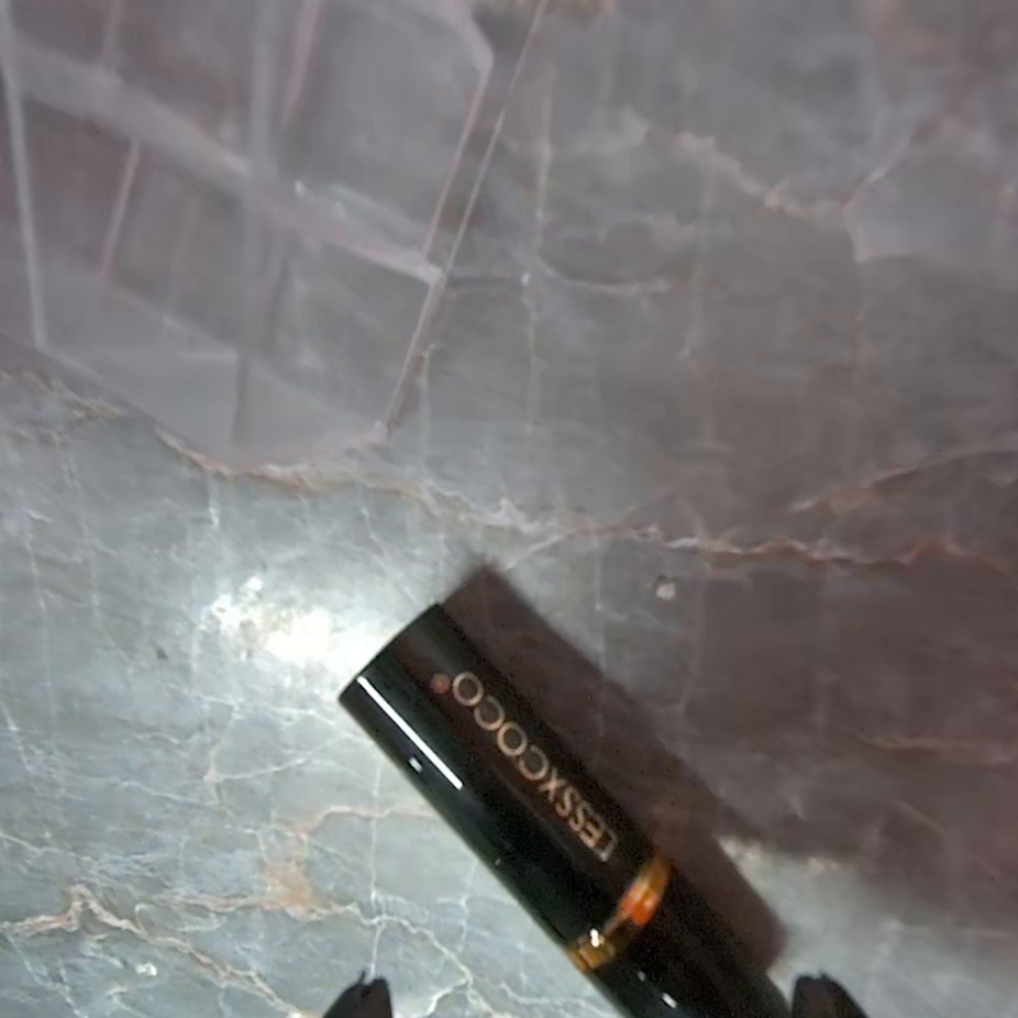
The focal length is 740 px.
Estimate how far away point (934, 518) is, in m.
0.101
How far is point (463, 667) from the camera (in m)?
0.105
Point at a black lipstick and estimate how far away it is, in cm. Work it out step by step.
Position in the image: (435, 705)
Opposite edges: (526, 907), (626, 815)
Size in the image = sqrt((626 - 526)**2 + (907 - 815)**2) = 136 px
True size ~ 1.9 cm
Distance from the camera = focal length * true size / size in the image = 740 * 1.9 / 136 = 10.3 cm
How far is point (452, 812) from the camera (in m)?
0.106
